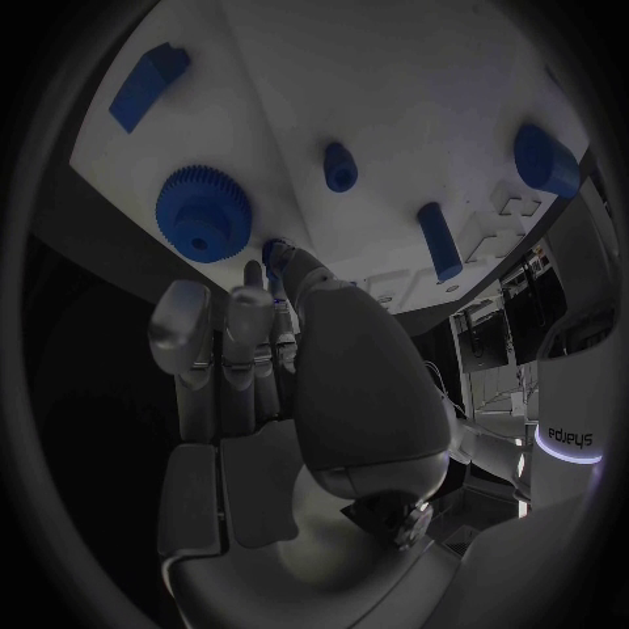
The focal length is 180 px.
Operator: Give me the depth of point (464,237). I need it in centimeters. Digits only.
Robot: 12.6
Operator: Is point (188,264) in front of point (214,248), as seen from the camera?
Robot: Nope
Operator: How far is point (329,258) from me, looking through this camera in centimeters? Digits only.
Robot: 13.6
